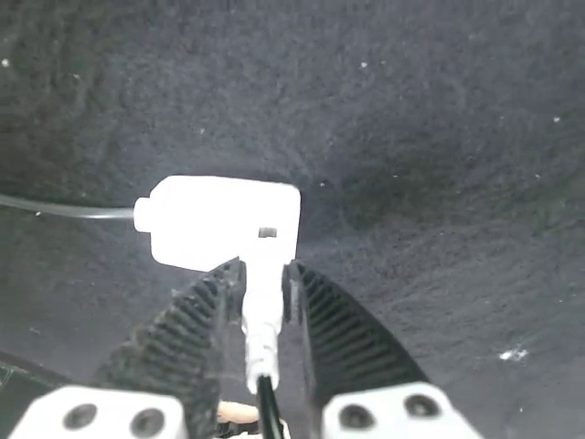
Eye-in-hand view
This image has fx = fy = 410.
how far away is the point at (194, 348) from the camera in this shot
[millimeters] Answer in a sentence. The z-distance from the camera to the point at (194, 348) is 90 mm.
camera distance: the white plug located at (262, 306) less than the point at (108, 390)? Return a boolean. False
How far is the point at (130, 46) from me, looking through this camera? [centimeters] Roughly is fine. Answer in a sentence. The range from the camera to the point at (130, 46) is 11 cm.
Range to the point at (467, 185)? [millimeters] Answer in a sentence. In camera coordinates, the point at (467, 185) has a depth of 133 mm.
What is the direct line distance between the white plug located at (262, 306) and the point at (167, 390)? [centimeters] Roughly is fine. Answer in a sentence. The Euclidean distance from the white plug located at (262, 306) to the point at (167, 390) measures 4 cm.
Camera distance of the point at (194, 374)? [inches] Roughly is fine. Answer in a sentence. Seen from the camera, the point at (194, 374) lies at a depth of 3 in.
